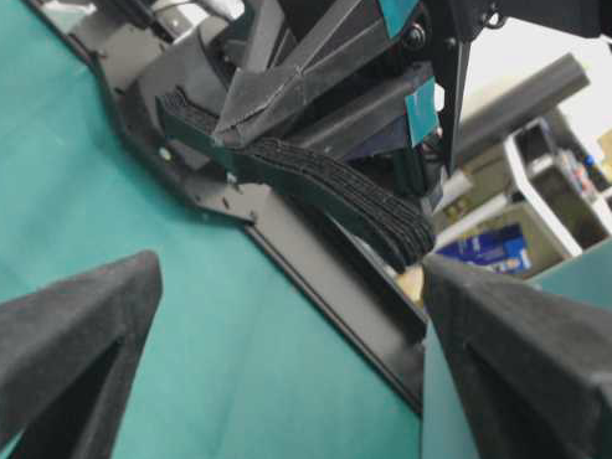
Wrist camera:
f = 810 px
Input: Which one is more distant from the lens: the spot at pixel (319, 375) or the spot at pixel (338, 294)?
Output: The spot at pixel (338, 294), I'd say.
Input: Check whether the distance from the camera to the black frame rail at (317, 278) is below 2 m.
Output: Yes.
